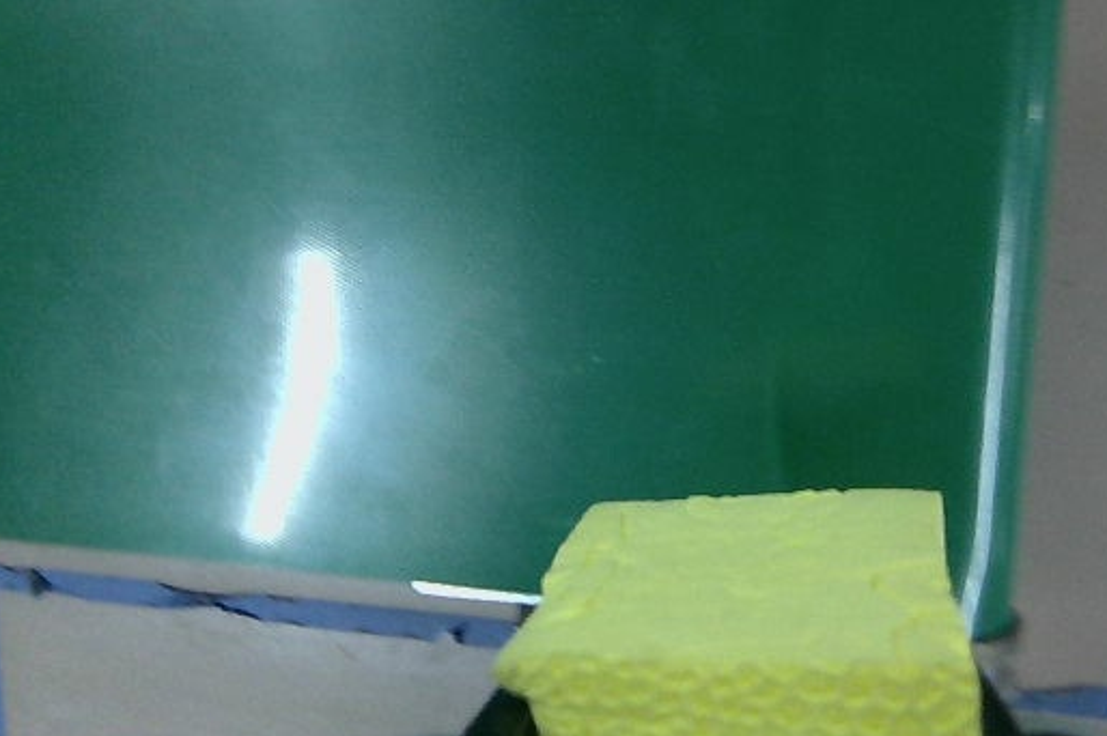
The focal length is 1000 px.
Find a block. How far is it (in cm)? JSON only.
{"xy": [750, 653], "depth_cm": 12.1}
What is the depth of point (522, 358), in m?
0.216
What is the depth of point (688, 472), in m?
0.212
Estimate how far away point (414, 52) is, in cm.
21.0
